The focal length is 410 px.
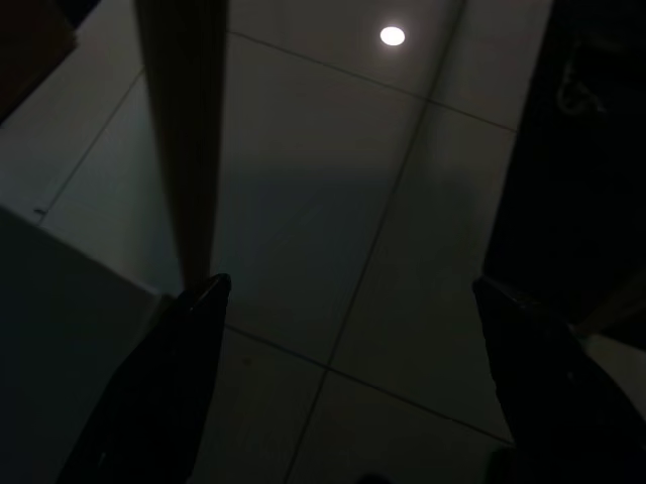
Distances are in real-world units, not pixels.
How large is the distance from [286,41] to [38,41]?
1.749 feet

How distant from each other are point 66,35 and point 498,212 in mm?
1026

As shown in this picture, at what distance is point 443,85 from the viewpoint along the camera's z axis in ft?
3.052

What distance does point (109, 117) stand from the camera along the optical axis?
2.885 ft

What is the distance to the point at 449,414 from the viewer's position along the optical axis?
685 mm

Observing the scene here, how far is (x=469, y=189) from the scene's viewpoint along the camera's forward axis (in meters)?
0.844

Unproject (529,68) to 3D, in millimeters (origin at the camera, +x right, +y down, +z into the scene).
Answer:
(493, -415, 951)

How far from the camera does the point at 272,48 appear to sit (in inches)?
37.61

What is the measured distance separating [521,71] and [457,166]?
31.7cm

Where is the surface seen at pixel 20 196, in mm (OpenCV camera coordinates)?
(-616, -94, 816)

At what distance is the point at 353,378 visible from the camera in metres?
0.708

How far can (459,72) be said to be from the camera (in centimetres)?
94.3

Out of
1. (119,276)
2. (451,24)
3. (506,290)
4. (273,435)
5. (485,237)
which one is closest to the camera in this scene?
(506,290)

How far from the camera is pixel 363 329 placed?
29.12 inches

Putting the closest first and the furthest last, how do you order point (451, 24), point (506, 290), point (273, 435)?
point (506, 290) < point (273, 435) < point (451, 24)

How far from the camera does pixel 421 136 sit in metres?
0.884

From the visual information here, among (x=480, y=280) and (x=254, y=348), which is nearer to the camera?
(x=480, y=280)

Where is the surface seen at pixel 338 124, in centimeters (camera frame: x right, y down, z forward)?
(3.6, -25.9, 88.9)

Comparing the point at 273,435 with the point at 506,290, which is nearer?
the point at 506,290

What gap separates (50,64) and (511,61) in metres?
1.066

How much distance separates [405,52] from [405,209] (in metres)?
0.410

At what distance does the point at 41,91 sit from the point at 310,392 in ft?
2.888
